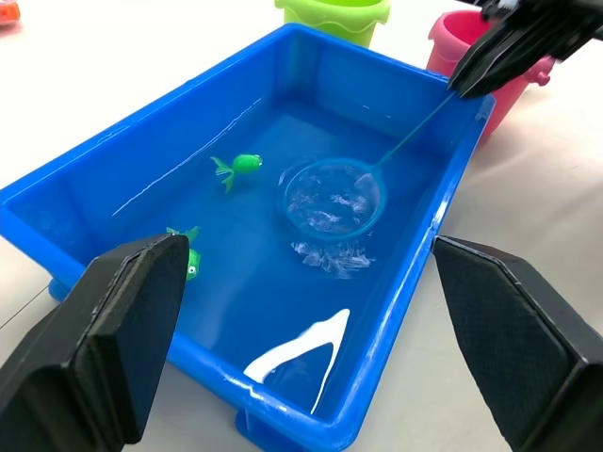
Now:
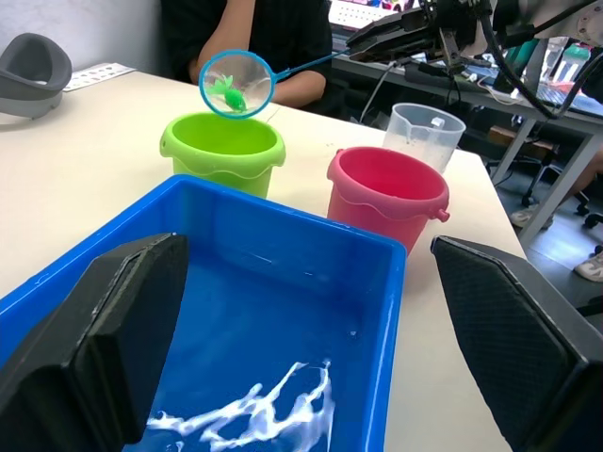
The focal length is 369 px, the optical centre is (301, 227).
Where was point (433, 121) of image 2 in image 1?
out of view
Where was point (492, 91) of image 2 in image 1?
out of view
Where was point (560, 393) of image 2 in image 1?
on the gripper
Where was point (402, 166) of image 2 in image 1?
hidden
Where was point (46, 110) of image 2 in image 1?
out of view
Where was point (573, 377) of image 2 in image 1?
on the gripper
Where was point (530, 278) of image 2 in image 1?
on the gripper
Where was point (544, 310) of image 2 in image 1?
on the gripper
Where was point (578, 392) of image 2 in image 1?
on the gripper
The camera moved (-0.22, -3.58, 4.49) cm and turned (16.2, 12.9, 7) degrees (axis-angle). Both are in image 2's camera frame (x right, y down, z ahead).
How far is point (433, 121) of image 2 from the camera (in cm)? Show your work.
Same point in image 1: out of view, so can't triangulate
Depth by eye ≈ 41.8 cm
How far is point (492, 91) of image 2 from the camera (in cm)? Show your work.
Same point in image 1: out of view, so can't triangulate
Depth by eye ≈ 116.4 cm
